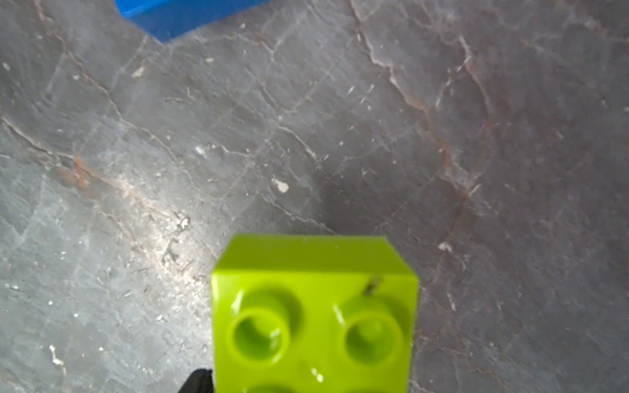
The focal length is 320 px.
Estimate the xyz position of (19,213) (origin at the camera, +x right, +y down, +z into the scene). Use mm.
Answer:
(-99, 5, 97)

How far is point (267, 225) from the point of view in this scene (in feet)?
0.347

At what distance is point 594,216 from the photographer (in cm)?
11.6

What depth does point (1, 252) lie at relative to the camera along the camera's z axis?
98mm

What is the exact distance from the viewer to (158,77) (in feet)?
0.311

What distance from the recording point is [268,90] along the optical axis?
0.324 feet

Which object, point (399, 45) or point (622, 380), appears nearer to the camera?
point (399, 45)

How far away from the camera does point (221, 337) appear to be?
6.0 cm

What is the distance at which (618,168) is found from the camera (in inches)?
4.47

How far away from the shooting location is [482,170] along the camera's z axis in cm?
10.9

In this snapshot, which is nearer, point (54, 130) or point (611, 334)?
point (54, 130)

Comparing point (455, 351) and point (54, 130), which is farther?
point (455, 351)

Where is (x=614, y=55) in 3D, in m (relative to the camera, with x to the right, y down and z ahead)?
(0.088, -0.038, 0.107)

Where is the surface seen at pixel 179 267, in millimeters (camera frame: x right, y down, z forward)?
(-47, 23, 105)

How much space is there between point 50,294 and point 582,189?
182 mm

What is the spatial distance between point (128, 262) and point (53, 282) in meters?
0.028

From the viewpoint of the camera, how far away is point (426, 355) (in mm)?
119

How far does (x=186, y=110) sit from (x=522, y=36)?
102mm

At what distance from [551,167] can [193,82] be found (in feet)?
0.378

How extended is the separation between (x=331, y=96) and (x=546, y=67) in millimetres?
64
